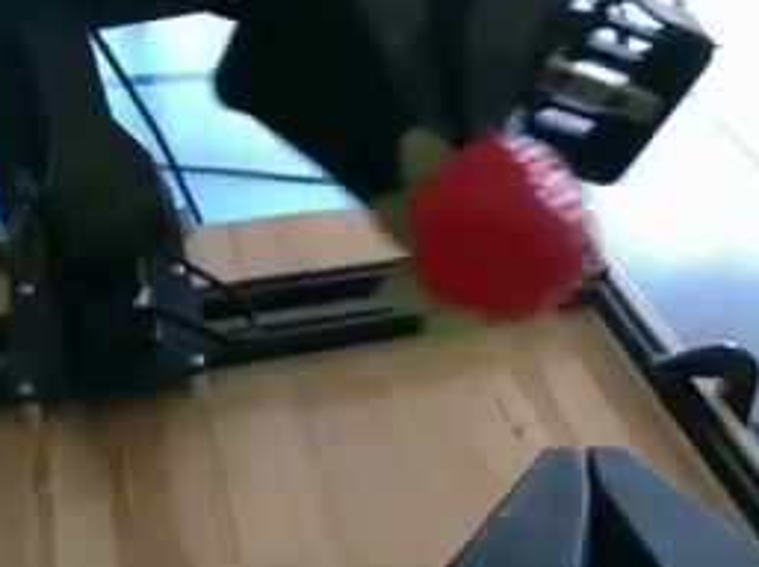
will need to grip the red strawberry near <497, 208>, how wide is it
29 mm
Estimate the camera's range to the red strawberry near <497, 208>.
151 mm
